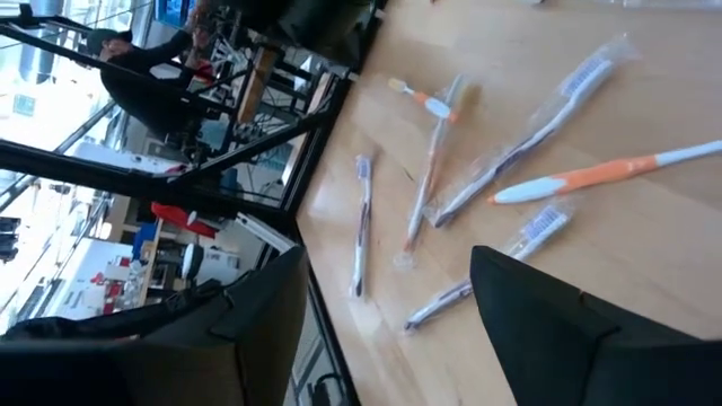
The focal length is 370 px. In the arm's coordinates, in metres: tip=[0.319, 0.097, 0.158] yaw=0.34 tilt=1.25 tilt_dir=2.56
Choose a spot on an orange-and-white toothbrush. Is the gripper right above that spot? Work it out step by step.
Orange-and-white toothbrush: pixel (617, 169)
Going straight down, the gripper lands at: (677, 317)
Gap right in the picture ≈ 0.001 m
Gap up in the picture ≈ 0.087 m
Picture right, in the arm's axes = (cos(yaw), sin(yaw)) = (cos(0.34), sin(0.34)) = (0.943, 0.333)
Picture up, in the arm's axes = (-sin(yaw), cos(yaw)) = (-0.333, 0.943)
Move = gap right × picture right + gap up × picture up = 0.001 × (0.943, 0.333) + 0.087 × (-0.333, 0.943) = (-0.028, 0.082) m
Target = tip + move = (0.319, 0.097) + (-0.028, 0.082) = (0.291, 0.179) m
Distance to move = √((-0.028)² + 0.082²) = 0.087 m
Lined up (within 0.02 m)? 0.087 ≥ 0.02, so no
